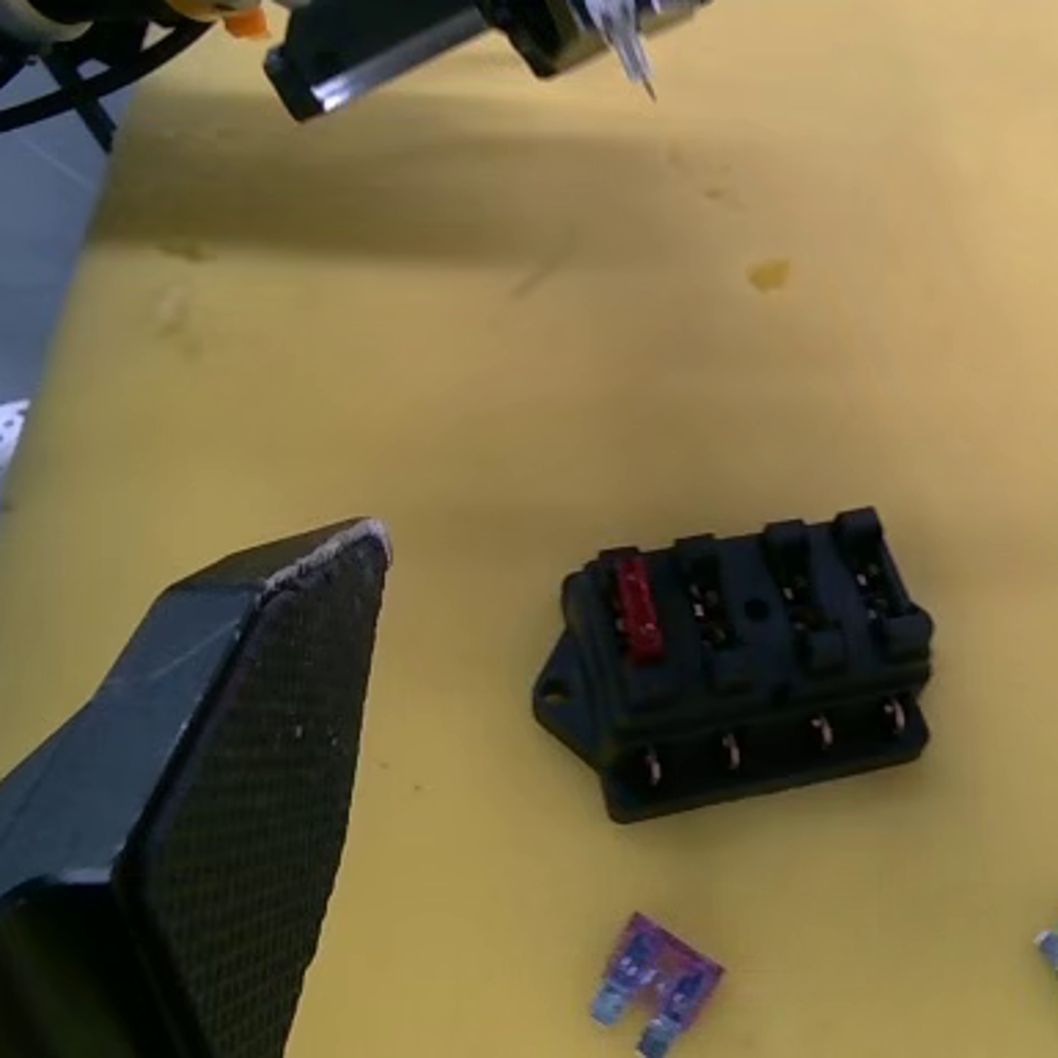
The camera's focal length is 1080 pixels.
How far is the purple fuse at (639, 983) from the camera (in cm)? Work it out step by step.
True size ≈ 1.7 cm
Edges: (608, 963), (693, 1018)
Size in the image = √((693 − 608)² + (1018 − 963)²) = 101 px
Depth = focal length × true size / size in the image = 1080 × 1.7 / 101 = 18.2 cm
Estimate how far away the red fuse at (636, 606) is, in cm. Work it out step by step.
True size ≈ 1.9 cm
Edges: (625, 557), (648, 659)
Size in the image = √((648 − 625)² + (659 − 557)²) = 105 px
Depth = focal length × true size / size in the image = 1080 × 1.9 / 105 = 19.5 cm
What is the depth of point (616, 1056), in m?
0.172
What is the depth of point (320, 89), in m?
0.188
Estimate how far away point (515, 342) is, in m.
0.265
